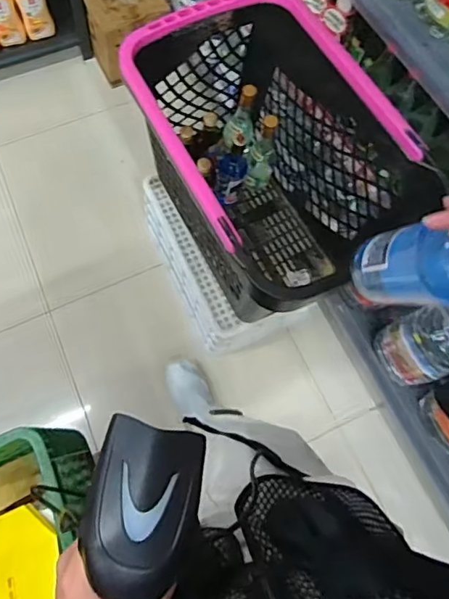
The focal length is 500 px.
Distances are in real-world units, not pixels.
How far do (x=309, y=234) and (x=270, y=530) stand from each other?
820mm

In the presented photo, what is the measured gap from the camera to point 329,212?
1.11 meters

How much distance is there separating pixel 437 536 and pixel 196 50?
1299 millimetres

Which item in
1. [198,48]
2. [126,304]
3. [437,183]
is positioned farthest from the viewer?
[126,304]

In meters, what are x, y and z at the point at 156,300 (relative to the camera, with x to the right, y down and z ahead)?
(-0.196, -0.009, 1.431)

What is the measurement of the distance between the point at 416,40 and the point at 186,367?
2.930ft

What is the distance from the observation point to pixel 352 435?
1440mm

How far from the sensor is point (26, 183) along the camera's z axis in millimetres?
1509

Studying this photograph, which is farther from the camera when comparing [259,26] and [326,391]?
[326,391]

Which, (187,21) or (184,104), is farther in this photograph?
(184,104)

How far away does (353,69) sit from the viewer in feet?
2.73

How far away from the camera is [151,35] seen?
826 mm

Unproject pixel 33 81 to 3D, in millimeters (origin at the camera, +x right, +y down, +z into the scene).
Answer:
(-678, -775, 1607)

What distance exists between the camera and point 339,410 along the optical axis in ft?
4.73

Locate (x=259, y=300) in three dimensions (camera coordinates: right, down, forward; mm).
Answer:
(49, -6, 757)

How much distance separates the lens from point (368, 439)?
4.720 feet

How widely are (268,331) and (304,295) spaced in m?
0.66

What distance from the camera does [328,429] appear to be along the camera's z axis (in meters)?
1.43

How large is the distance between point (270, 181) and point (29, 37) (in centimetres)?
97.5

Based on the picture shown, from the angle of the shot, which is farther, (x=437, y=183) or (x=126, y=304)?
(x=126, y=304)

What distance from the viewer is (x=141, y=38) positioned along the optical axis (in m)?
0.82

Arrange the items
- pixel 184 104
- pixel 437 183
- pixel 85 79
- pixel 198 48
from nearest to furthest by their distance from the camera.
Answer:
pixel 437 183
pixel 198 48
pixel 184 104
pixel 85 79

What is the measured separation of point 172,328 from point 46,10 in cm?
106.6
